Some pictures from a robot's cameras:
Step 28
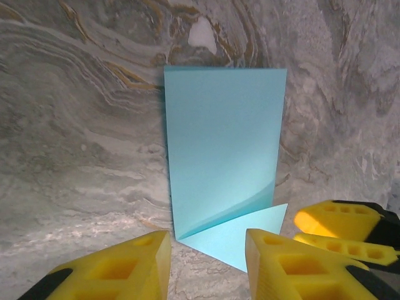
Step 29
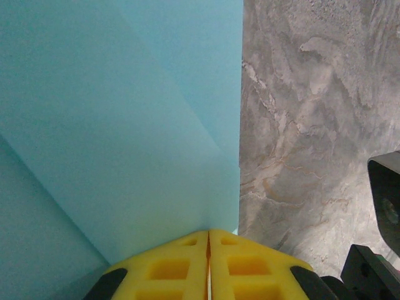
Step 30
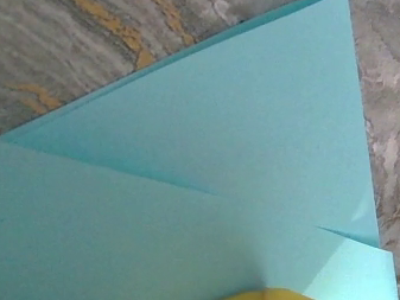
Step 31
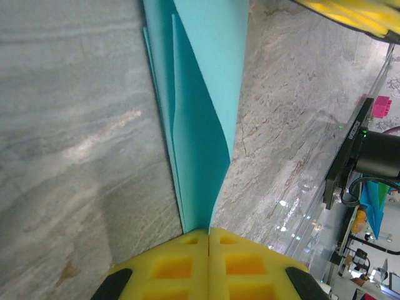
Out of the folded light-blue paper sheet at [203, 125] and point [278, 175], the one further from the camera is point [278, 175].
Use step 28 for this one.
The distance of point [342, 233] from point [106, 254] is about two hundred one millimetres.
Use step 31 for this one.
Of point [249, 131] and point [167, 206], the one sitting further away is point [249, 131].
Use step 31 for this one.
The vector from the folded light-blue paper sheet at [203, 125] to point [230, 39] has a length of twenty-five millimetres.
